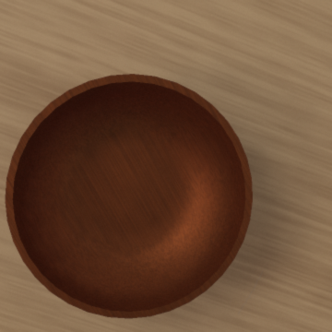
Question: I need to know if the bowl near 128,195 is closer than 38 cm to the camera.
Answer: yes

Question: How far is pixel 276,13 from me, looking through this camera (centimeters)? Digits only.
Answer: 23.9

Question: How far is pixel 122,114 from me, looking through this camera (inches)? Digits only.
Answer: 8.9

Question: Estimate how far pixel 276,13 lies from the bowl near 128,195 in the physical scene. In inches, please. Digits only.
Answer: 4.2

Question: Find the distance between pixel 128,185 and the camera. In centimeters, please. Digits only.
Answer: 23.5

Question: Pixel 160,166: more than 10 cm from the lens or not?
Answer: yes

